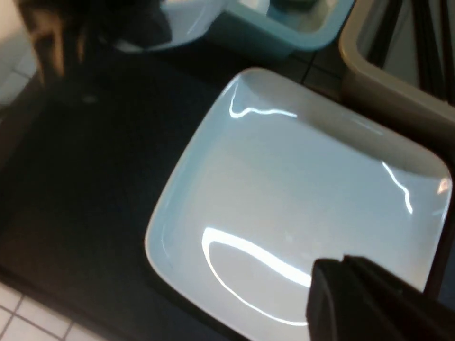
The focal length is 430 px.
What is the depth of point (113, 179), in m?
0.412
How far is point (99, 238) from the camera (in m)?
0.393
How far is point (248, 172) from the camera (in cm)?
42.2
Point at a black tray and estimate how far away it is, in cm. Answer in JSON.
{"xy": [71, 189], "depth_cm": 40.6}
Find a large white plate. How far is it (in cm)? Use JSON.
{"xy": [298, 198], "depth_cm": 41.7}
